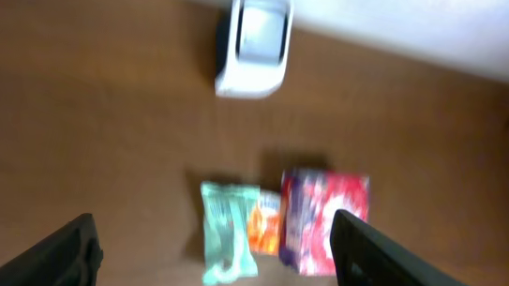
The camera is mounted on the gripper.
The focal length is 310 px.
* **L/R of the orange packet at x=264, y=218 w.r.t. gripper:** right
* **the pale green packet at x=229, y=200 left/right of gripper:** right
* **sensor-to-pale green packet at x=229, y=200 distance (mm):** 381
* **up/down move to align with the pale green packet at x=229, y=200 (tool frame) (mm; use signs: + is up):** -185
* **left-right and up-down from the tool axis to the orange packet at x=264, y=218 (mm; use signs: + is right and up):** [61, -210]
